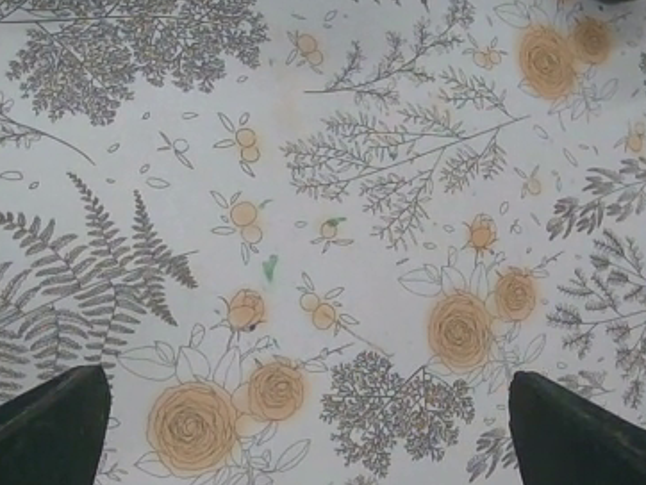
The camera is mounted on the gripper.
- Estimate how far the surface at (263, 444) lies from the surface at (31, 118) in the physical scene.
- 17.2 cm
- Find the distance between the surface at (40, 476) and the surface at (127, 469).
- 18.5 cm
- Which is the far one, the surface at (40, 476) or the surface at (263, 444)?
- the surface at (263, 444)
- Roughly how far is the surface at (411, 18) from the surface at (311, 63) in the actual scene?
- 6.8 cm
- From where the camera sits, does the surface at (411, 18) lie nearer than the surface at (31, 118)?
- no
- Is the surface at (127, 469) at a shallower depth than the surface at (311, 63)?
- yes
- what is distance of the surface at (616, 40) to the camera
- 44.8 cm
